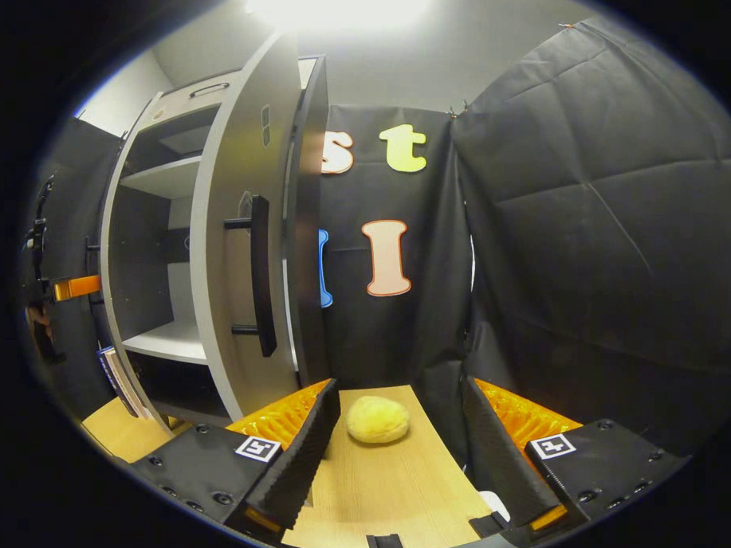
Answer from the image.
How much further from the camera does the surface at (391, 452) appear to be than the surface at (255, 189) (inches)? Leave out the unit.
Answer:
9
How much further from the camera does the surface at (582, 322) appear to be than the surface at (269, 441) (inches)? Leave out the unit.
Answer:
12
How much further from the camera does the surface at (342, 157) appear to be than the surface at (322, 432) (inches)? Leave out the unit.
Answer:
31
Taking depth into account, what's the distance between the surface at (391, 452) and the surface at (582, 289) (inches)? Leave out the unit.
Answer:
23
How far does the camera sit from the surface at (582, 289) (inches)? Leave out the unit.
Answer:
15
